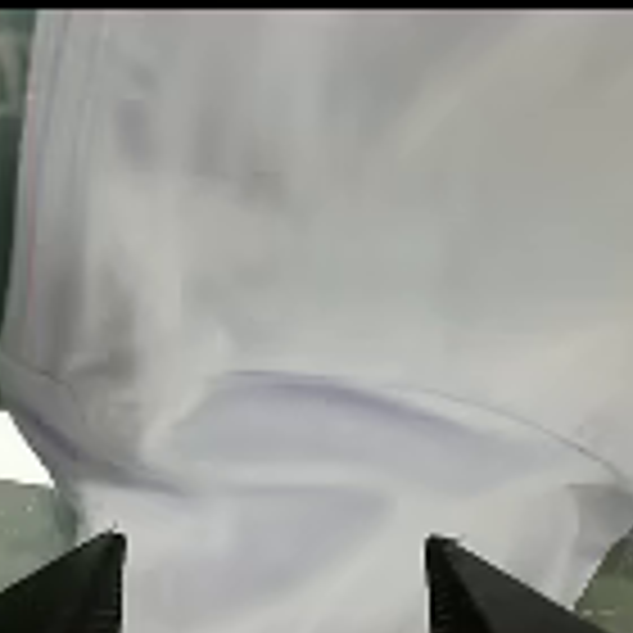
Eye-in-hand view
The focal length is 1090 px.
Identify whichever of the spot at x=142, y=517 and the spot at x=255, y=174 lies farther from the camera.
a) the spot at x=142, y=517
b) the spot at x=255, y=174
a) the spot at x=142, y=517
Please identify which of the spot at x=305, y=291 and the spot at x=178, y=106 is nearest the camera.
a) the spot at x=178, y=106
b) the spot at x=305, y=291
a) the spot at x=178, y=106
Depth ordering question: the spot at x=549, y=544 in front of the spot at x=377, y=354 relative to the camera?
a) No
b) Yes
a) No
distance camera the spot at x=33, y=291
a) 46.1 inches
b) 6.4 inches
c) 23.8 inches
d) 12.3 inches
b) 6.4 inches
